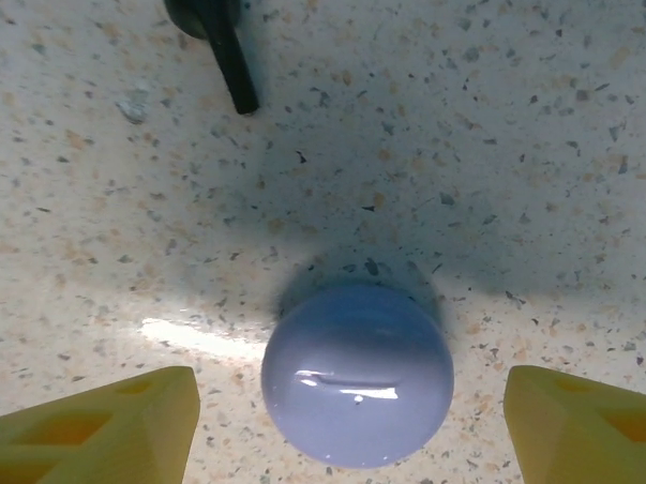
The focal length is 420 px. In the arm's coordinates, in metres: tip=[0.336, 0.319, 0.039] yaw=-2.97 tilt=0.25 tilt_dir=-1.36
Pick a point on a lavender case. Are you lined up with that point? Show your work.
Lavender case: pixel (357, 372)
Going straight down, the gripper lands at: (350, 372)
Offset right in the picture ≈ 0.001 m
Offset up in the picture ≈ 0.000 m
Picture right, in the arm's axes = (cos(yaw), sin(yaw)) = (cos(-2.97), sin(-2.97)) = (-0.985, -0.171)
Picture up, in the arm's axes = (-sin(yaw), cos(yaw)) = (0.171, -0.985)
Move = offset right × picture right + offset up × picture up = 0.001 × (-0.985, -0.171) + 0.000 × (0.171, -0.985) = (-0.001, 0.000) m
Target = tip + move = (0.336, 0.319) + (-0.001, 0.000) = (0.335, 0.319) m
Length of the move = √((-0.001)² + 0.000²) = 0.001 m
Lined up (within 0.02 m)? 0.001 < 0.02, so yes
